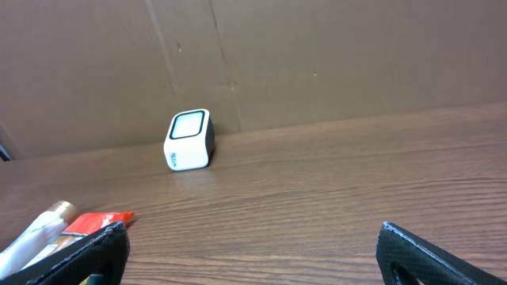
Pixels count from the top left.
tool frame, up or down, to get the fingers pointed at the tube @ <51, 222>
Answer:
down
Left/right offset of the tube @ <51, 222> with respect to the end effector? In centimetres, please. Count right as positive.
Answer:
-30.2
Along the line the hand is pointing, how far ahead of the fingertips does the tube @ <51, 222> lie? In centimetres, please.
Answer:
22.4
